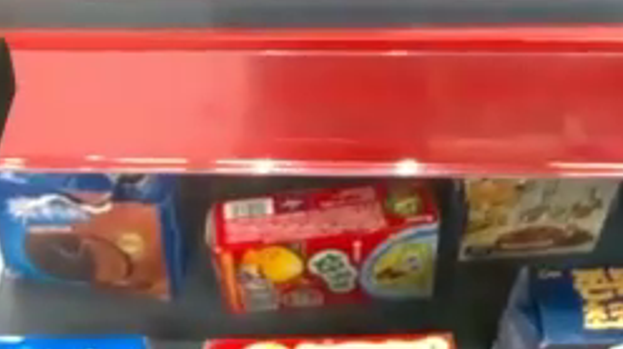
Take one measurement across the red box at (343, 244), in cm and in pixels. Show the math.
Actual size ~ 13.7 cm
Edge pixels: (214, 255), (437, 237)
Apparent size = sqrt((437 - 214)**2 + (255 - 237)**2) = 224 px
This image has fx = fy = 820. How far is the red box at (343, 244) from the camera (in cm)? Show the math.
Distance = focal length * actual size / apparent size = 820 * 13.7 / 224 = 50.2 cm
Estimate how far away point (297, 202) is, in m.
0.506
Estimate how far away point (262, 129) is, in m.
0.206
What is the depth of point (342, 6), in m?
0.198
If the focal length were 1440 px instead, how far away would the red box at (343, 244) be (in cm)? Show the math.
Distance = focal length * actual size / apparent size = 1440 * 13.7 / 224 = 88.1 cm
